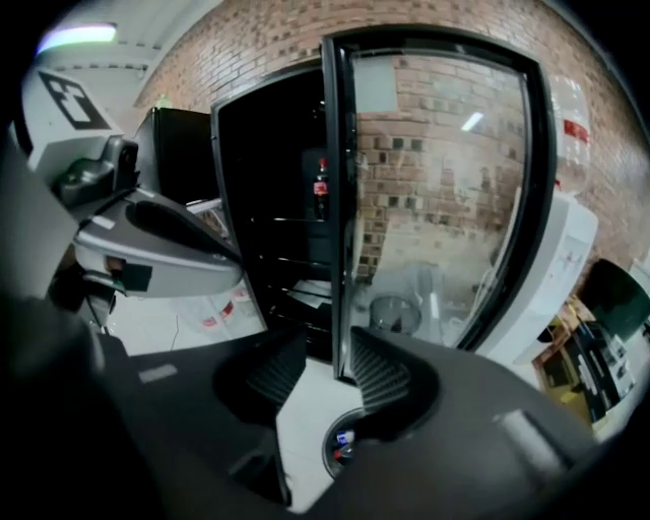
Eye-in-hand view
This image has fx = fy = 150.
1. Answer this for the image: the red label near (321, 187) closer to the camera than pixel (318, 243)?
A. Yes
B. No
A.
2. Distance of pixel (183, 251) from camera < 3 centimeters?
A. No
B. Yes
A.
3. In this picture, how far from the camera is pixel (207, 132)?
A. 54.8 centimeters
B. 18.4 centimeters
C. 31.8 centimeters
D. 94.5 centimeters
A.
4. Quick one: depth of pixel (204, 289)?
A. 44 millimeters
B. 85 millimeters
B.
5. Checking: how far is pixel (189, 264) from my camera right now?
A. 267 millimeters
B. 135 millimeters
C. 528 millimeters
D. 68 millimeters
D.
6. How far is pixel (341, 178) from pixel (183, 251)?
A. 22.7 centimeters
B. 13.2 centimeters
A.
